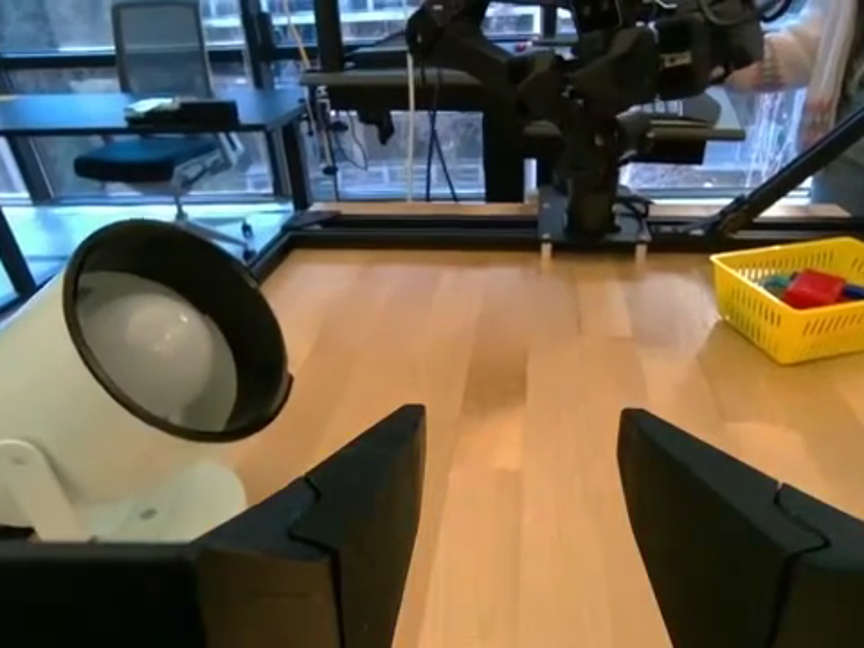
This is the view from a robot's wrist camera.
[INFO] the yellow tray at (798,335) distance (gripper tips) (centimetres): 41.4
